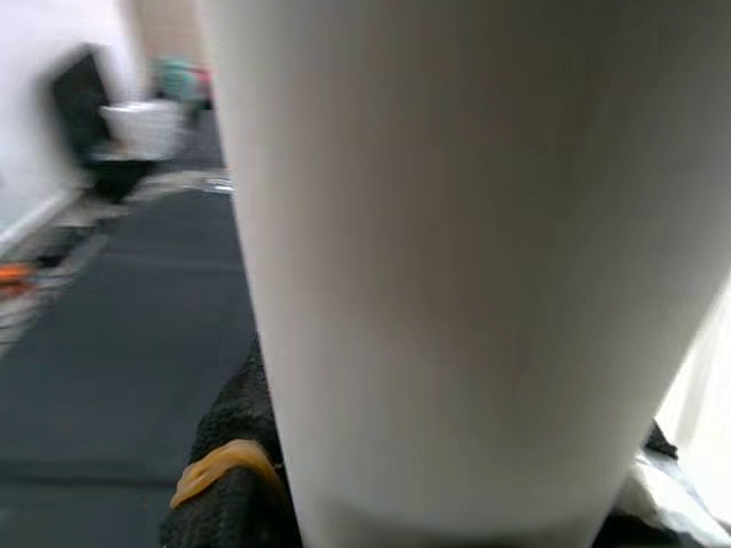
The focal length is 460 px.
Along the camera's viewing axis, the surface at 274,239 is 5 cm out.
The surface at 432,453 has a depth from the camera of 6 cm.
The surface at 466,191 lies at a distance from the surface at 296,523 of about 5 cm.
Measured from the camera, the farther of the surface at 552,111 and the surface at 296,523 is the surface at 296,523.
